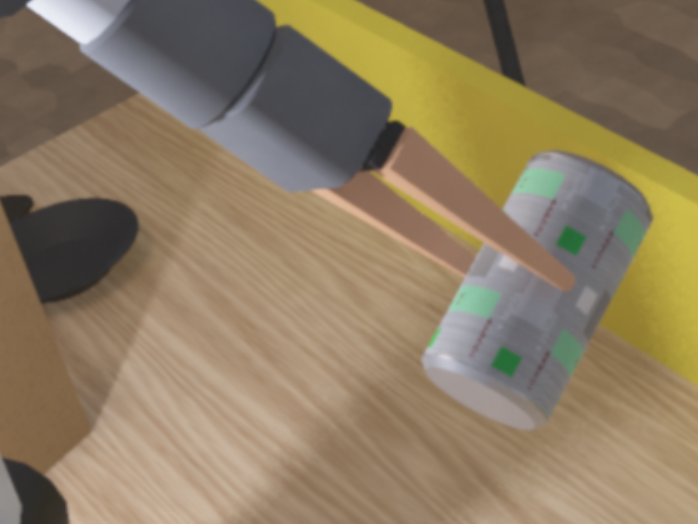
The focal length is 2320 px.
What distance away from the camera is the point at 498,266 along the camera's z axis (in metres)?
1.098

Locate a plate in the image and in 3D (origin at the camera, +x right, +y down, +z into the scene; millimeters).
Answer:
[73,244], at (-222, -14, 1858)

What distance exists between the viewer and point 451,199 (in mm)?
1049

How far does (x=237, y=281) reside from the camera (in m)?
1.758

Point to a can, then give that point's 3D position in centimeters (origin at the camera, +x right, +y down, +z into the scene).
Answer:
(528, 317), at (8.3, 2.6, 108.5)

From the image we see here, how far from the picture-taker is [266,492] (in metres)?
1.535

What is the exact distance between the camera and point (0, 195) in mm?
1949

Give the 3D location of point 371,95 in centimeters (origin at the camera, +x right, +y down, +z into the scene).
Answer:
(1.0, -7.5, 104.3)

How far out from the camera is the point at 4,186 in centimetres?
197.9

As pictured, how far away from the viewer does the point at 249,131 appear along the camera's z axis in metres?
1.036

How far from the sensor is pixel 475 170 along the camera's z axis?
164.5 cm
